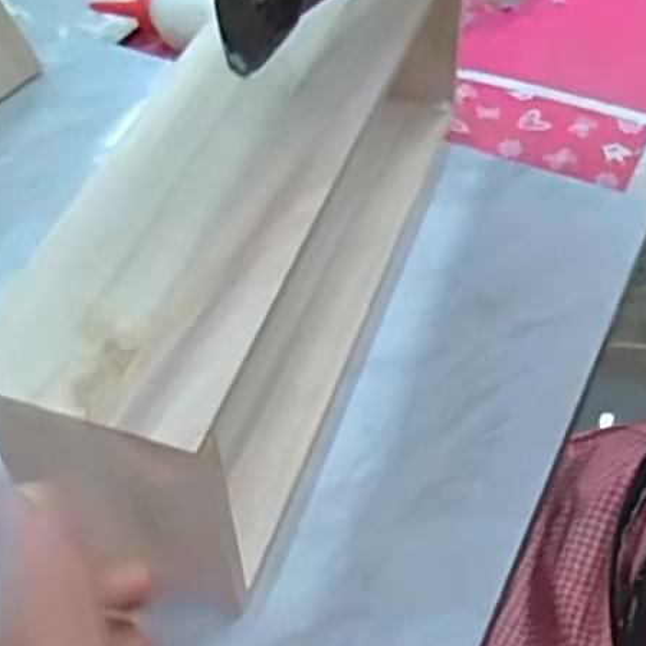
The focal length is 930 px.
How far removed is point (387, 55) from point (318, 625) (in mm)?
236

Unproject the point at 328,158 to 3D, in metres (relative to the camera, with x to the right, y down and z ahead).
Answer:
(0.002, -0.061, 0.353)

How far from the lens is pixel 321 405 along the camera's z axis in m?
0.428

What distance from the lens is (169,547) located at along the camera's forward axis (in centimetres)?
33.7

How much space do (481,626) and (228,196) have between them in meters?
0.194

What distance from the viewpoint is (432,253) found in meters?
0.494

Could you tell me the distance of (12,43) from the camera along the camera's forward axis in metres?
0.583

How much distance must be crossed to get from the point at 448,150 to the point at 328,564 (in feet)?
0.889

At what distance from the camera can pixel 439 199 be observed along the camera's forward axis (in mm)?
521

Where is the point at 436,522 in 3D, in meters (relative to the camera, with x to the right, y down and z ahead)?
(0.049, 0.086, 0.392)

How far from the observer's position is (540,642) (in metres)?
0.385

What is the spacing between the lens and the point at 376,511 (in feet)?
1.294

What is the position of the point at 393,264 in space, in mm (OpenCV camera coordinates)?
(37, -30, 487)

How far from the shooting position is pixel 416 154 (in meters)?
0.539

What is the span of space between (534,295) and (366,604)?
0.191m

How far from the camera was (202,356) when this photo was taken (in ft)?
0.959

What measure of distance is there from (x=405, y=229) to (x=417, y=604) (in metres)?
0.212
